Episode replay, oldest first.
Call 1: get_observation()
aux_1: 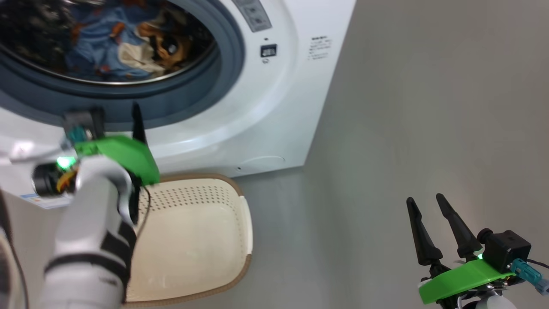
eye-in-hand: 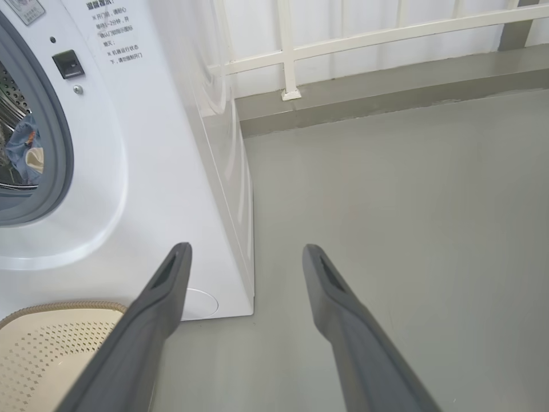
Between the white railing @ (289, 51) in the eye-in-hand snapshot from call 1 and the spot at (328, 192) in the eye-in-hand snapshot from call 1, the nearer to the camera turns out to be the spot at (328, 192) in the eye-in-hand snapshot from call 1.
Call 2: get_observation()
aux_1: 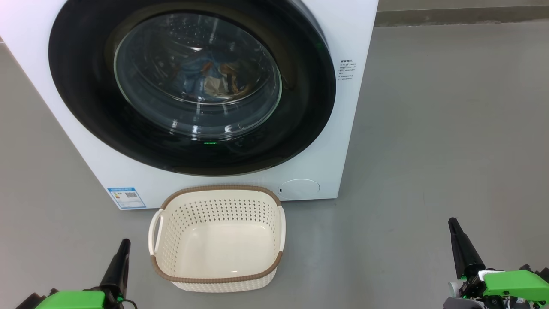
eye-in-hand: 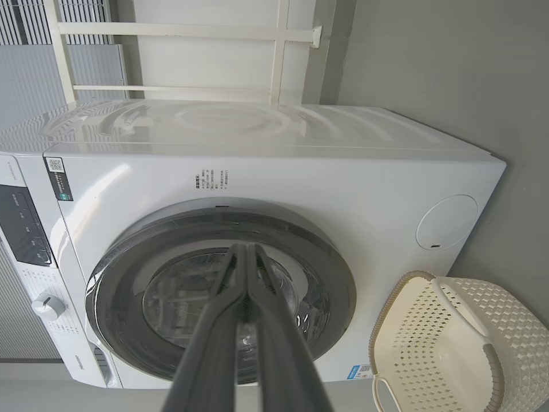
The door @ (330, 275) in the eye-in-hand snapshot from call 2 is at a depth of 433 millimetres.
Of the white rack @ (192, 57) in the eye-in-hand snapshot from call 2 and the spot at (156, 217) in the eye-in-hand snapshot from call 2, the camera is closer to the spot at (156, 217) in the eye-in-hand snapshot from call 2.
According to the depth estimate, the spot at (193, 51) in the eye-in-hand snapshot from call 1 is 307 millimetres from the camera.
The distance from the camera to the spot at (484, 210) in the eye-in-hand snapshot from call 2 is 498 millimetres.
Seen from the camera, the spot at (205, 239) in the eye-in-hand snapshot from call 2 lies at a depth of 388 millimetres.
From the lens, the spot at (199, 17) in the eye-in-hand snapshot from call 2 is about 940 millimetres away.
